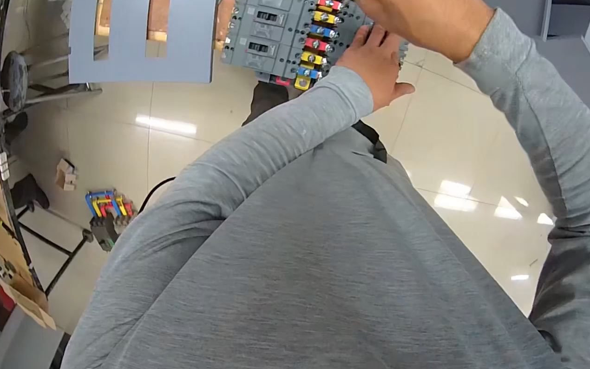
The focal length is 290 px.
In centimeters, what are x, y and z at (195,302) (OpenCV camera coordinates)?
(-6.5, 7.5, 16.5)

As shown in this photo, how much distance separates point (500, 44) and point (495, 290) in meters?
0.196

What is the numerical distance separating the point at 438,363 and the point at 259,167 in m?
0.248

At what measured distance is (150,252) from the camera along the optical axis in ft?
0.670

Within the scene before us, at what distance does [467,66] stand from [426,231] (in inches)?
5.59

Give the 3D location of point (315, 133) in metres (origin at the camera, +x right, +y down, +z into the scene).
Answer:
(0.024, -0.060, 0.333)

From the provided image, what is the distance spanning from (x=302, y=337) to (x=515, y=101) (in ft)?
0.684

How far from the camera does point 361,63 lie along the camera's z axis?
34.5cm

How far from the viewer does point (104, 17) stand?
0.454 m

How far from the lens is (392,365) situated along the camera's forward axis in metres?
0.141

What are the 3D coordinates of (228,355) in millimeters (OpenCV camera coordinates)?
(-39, 96, 137)

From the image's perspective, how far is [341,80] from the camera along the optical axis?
0.341m

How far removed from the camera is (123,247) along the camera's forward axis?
0.697ft

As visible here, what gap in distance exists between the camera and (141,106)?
3.944ft

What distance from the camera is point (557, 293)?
146mm

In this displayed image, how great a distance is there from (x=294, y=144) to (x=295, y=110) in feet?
0.130

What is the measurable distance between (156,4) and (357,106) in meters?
0.471

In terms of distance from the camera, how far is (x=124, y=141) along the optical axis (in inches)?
50.74
